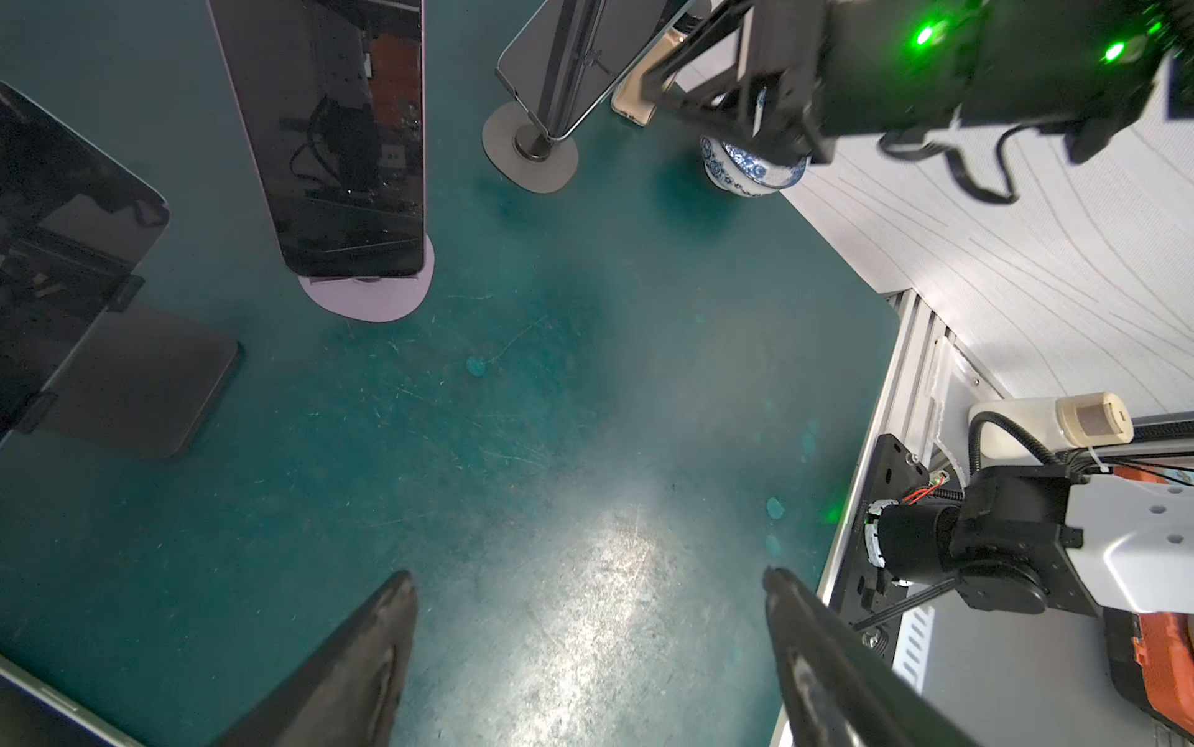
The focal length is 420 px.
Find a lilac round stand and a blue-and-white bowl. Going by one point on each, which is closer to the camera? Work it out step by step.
Lilac round stand: pixel (379, 299), depth ~ 28.8 cm
Blue-and-white bowl: pixel (740, 172), depth ~ 38.6 cm
Depths: 28.8 < 38.6
Closer: lilac round stand
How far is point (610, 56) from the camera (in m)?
0.294
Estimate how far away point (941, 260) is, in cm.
49.8
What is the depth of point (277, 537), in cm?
23.6
